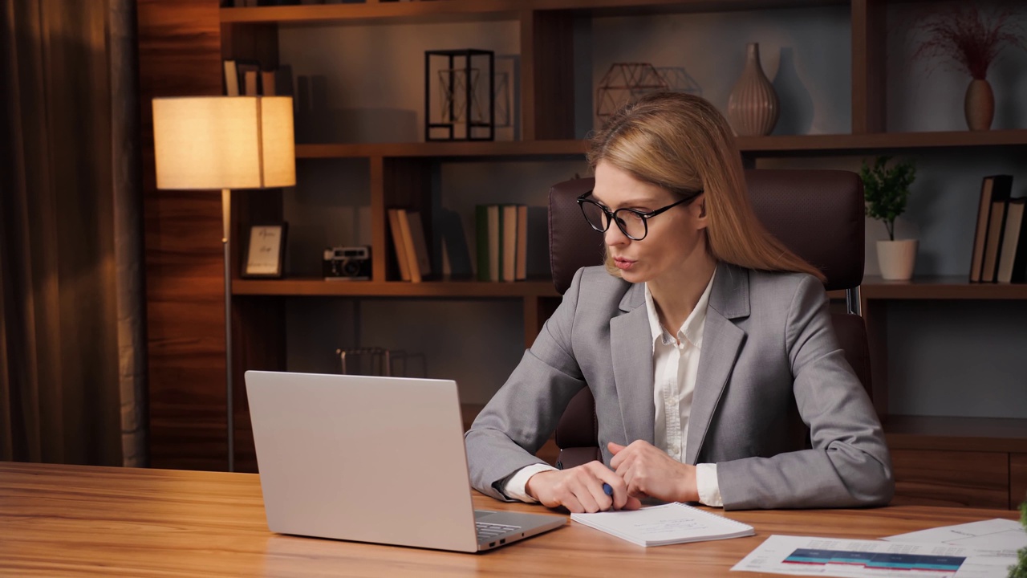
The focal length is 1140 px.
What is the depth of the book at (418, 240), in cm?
344.0
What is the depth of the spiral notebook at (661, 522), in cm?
132.3
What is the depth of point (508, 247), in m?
3.346
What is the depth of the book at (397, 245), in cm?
340.0
